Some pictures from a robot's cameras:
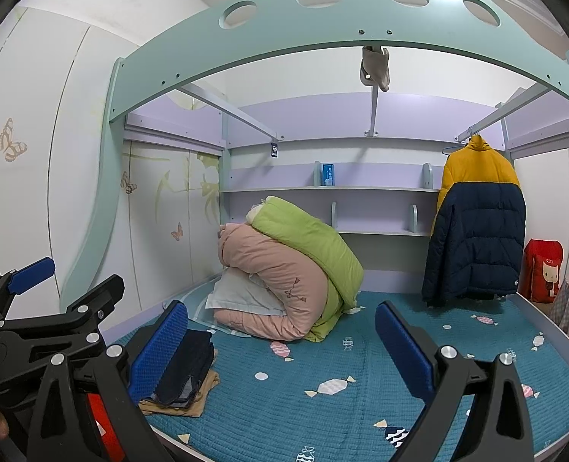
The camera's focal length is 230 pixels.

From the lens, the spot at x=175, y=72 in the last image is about 51 cm away.
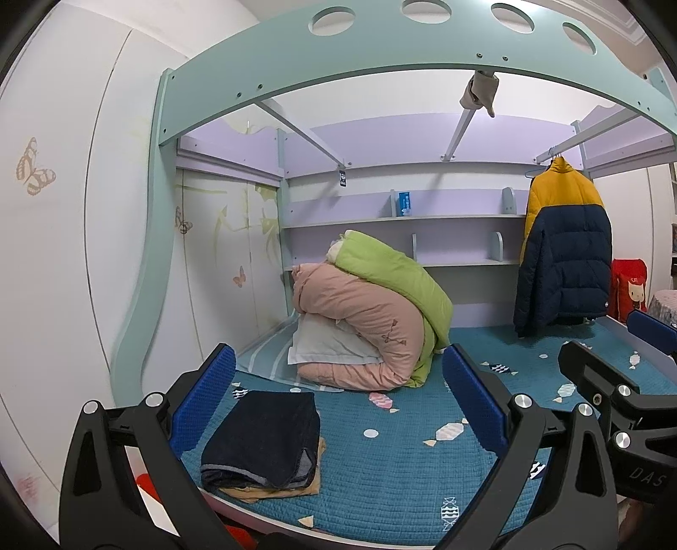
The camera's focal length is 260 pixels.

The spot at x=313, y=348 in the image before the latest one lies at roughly 82 cm from the camera.
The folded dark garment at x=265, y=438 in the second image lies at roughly 50 cm from the camera.
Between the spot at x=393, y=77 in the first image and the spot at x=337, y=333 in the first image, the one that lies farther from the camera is the spot at x=393, y=77 in the first image.
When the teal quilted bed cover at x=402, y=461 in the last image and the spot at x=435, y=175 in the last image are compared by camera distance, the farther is the spot at x=435, y=175 in the last image.
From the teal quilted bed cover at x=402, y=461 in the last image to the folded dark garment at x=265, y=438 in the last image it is 35 cm.
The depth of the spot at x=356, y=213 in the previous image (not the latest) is 126 cm.
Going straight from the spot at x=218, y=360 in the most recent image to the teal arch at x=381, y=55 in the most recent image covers 58 cm.
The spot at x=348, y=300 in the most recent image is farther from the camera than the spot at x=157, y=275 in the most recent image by 26 cm.
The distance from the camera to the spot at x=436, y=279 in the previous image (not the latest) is 90 cm.
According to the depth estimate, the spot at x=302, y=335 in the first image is 82 cm from the camera.
